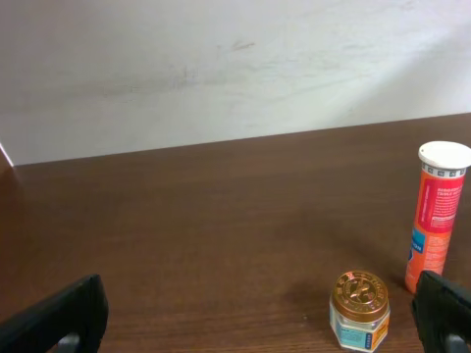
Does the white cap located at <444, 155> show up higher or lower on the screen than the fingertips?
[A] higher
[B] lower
[A]
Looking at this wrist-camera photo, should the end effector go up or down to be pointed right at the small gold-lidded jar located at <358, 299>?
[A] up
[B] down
[B]
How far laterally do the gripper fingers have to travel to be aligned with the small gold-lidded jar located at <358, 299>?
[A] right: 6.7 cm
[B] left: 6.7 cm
[A]
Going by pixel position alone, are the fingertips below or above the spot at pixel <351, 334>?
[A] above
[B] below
[A]
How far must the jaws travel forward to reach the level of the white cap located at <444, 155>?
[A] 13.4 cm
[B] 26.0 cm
[A]
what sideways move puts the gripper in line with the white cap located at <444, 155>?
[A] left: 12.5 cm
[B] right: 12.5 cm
[B]
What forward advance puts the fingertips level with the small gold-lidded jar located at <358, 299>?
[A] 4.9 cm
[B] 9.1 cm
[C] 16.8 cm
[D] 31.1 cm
[B]
